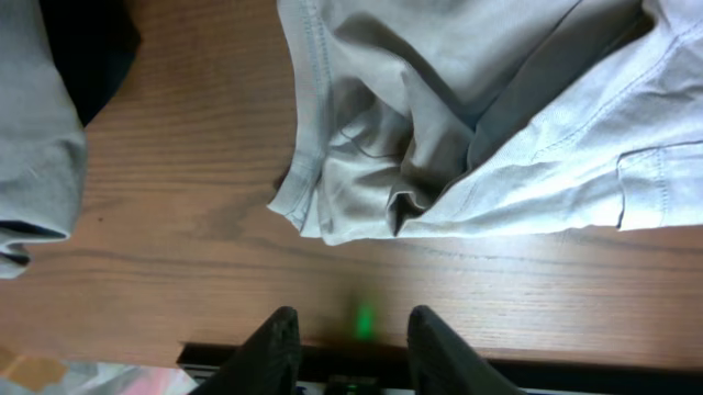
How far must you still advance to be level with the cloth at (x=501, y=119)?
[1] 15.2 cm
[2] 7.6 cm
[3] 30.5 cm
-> 2
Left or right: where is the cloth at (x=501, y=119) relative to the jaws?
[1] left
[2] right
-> 2
